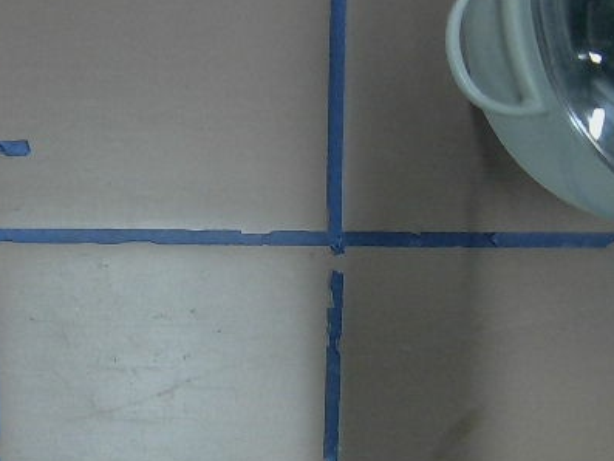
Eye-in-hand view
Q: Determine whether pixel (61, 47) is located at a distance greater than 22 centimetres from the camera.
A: Yep
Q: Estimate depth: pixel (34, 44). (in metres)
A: 0.458 metres
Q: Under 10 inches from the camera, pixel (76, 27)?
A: Nope
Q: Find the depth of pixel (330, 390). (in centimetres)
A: 48.4 centimetres
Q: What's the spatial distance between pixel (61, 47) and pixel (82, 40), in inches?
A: 0.6 inches
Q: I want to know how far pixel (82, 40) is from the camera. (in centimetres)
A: 45.8 centimetres
